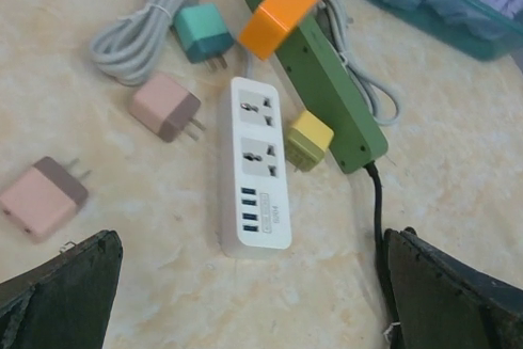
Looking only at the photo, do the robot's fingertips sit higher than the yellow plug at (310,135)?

no

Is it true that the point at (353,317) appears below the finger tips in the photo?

yes

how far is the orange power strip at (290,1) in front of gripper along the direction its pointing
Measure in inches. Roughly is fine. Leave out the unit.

11

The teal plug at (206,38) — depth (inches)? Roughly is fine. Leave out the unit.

17

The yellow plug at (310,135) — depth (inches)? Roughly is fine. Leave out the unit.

17

